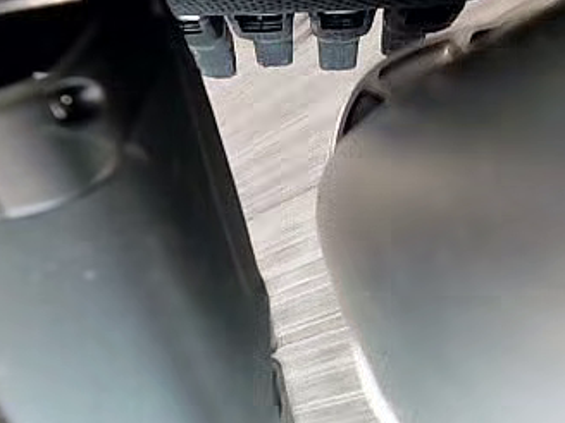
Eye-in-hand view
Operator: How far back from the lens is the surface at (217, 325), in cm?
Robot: About 6.9 cm
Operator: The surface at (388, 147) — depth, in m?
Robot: About 0.078 m
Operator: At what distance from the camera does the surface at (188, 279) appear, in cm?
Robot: About 6.3 cm
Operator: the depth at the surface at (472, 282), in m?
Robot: About 0.066 m
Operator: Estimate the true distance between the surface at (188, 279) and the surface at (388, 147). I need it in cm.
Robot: About 3.6 cm
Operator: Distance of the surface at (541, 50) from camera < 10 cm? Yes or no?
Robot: Yes
